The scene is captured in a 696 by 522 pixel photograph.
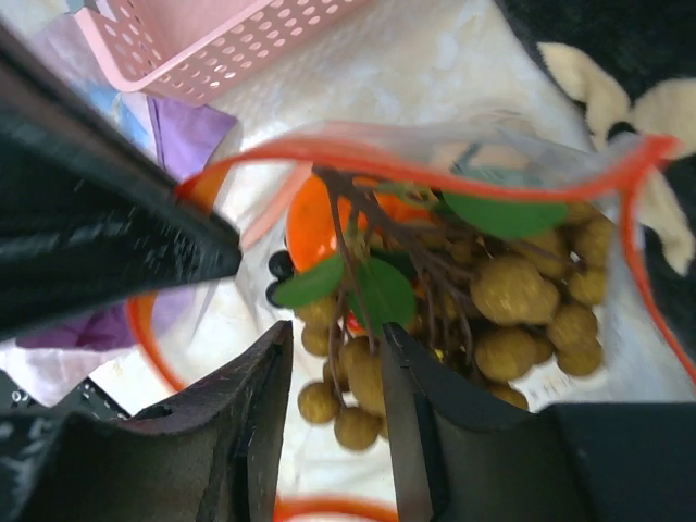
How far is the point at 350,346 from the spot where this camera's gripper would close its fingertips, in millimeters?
51

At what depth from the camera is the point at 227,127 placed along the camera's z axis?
34.1cm

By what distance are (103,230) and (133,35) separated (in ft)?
0.930

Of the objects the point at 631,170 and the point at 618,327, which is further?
the point at 618,327

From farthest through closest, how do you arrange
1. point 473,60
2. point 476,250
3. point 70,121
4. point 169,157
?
point 169,157 → point 473,60 → point 476,250 → point 70,121

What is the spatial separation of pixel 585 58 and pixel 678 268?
138 mm

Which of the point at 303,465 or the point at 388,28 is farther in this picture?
the point at 303,465

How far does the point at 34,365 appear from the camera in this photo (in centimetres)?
30.0

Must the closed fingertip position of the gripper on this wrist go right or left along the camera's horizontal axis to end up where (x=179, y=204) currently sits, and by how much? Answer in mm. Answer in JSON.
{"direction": "left", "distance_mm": 37}

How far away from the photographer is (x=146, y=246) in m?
0.105

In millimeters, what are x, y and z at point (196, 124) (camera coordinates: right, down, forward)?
(-122, -113, 341)

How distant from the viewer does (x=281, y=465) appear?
0.373 m

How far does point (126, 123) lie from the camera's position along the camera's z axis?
1.150 feet

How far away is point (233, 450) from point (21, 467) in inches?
1.60

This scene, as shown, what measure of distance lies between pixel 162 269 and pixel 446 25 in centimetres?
29.3

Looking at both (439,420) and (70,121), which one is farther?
(70,121)

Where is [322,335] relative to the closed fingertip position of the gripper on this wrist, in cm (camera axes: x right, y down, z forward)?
(-0.9, 1.5, 6.5)

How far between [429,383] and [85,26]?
316 millimetres

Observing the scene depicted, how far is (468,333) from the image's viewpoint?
0.194m

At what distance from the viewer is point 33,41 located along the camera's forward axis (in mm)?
343

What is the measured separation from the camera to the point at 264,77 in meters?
0.339

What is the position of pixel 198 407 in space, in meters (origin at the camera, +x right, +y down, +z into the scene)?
(-0.026, 0.024, 0.072)

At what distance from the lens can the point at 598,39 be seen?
233 millimetres

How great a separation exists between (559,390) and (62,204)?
0.343m

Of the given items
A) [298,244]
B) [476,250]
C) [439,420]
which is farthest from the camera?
[298,244]

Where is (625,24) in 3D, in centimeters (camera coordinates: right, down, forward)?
(14.1, -12.1, 21.3)

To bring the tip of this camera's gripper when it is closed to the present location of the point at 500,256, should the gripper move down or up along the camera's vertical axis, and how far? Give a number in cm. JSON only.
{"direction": "up", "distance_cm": 2.4}
